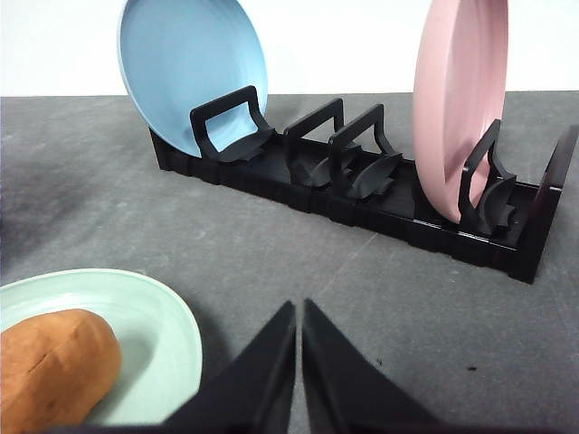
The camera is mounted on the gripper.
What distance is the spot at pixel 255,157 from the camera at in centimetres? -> 48.5 centimetres
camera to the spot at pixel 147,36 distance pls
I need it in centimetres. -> 42.1 centimetres
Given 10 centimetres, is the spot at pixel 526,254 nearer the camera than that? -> nope
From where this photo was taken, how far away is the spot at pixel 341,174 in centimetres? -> 36.5 centimetres
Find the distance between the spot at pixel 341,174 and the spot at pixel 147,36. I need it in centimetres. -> 24.8 centimetres
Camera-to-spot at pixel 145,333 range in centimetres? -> 27.0 centimetres
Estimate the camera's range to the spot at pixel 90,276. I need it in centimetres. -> 29.3 centimetres
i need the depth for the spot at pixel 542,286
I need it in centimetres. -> 29.5 centimetres
